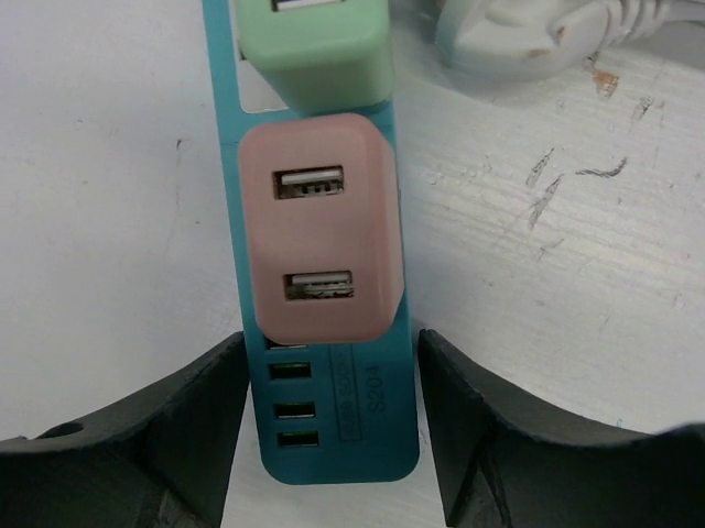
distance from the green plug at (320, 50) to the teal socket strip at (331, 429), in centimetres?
9.9 centimetres
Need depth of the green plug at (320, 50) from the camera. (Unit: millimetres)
76 millimetres
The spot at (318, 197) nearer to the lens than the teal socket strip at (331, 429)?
Yes
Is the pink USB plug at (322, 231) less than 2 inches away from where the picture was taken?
No
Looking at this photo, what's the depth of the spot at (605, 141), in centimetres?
13.7 centimetres
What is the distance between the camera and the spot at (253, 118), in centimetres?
11.7 centimetres
